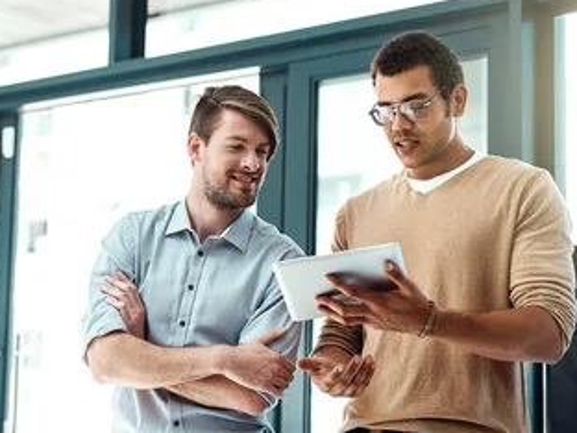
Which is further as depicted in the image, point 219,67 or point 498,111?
point 219,67

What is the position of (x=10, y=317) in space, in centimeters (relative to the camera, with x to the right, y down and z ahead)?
(-90, 33, 449)

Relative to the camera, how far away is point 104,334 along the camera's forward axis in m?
2.68

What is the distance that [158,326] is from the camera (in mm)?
2734

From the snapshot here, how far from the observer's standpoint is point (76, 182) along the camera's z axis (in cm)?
462

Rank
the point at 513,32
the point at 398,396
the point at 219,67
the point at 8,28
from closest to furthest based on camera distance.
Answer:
the point at 398,396 → the point at 513,32 → the point at 219,67 → the point at 8,28

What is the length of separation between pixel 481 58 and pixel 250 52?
71 centimetres

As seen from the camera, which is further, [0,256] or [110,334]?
[0,256]

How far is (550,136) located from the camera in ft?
10.8

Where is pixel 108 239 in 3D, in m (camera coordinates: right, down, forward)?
(-0.37, 0.05, 2.85)

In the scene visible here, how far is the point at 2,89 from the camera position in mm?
4479

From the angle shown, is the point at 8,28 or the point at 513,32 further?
the point at 8,28

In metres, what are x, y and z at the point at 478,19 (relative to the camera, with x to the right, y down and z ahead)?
(0.46, -0.48, 3.44)

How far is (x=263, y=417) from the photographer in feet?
9.07

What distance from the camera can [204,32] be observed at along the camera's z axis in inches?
160

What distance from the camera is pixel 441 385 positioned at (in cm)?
228

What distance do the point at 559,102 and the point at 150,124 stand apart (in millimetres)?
1586

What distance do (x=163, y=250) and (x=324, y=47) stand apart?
1118mm

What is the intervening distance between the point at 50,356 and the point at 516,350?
2646mm

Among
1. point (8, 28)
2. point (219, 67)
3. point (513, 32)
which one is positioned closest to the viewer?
point (513, 32)

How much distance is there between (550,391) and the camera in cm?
298

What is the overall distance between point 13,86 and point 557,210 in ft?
8.43

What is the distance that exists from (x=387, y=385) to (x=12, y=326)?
2422mm
